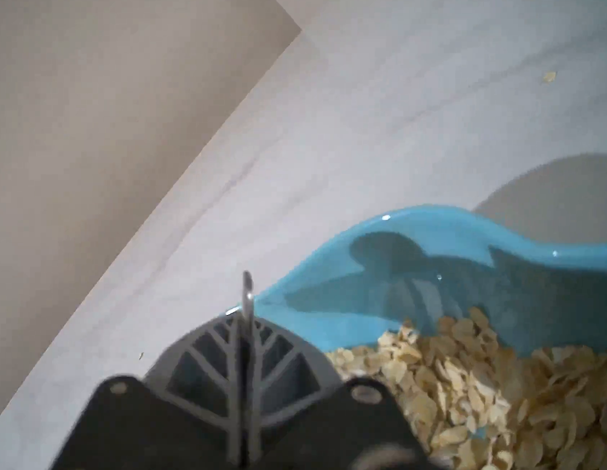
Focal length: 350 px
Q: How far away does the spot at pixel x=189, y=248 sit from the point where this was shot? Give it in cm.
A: The spot at pixel x=189, y=248 sits about 39.0 cm away.
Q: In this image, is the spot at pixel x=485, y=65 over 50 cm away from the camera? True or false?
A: false
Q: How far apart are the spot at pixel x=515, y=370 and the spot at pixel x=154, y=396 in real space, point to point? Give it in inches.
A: Roughly 3.7 in.
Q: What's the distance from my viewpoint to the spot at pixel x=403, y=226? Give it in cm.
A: 10.6 cm.
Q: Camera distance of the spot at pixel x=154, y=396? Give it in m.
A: 0.069 m from the camera.
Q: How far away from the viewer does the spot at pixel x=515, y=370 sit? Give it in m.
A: Roughly 0.096 m from the viewpoint.
